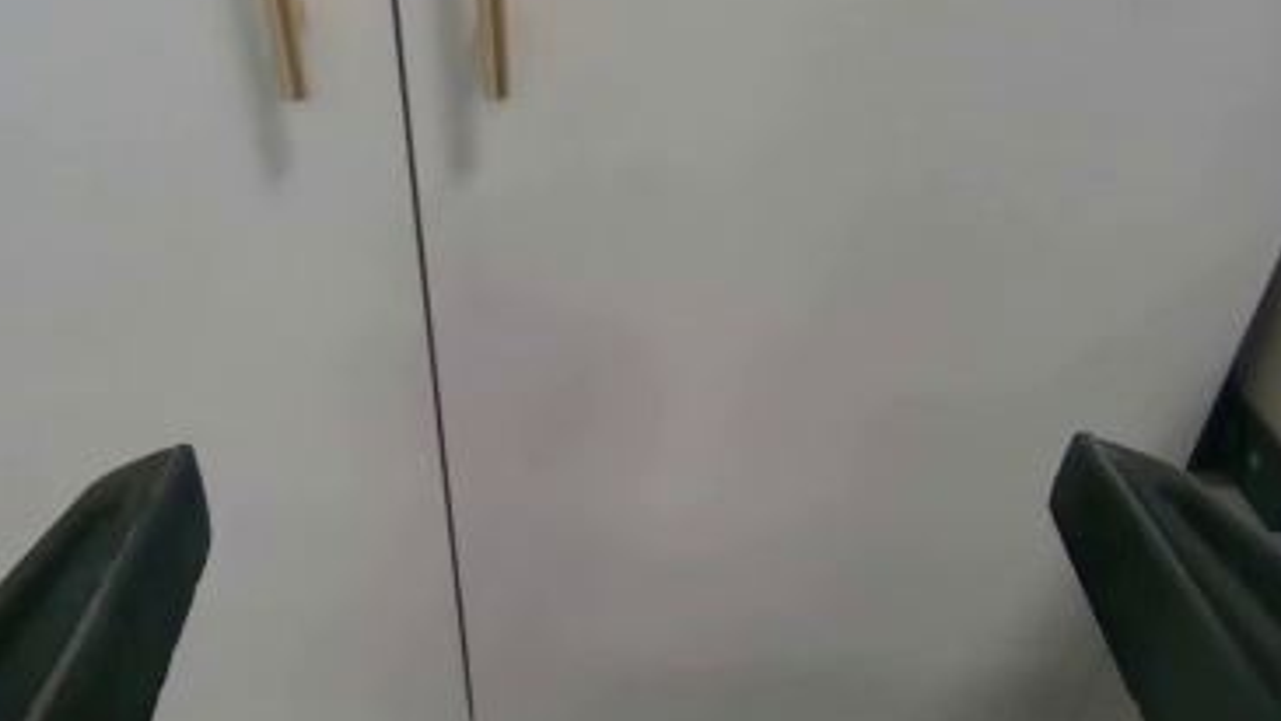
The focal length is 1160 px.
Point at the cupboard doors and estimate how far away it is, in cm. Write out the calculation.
Pixel: (596, 309)
Opposite edges: (435, 313), (1251, 313)
Span in the image = 1251 − 435 = 816 px
Real span ≈ 38.3 cm
Depth = focal length × real span ÷ span in the image = 1160 × 38.3 ÷ 816 = 54.4 cm
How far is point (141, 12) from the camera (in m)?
0.44
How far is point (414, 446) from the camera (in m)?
0.59
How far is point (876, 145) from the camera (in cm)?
48.0
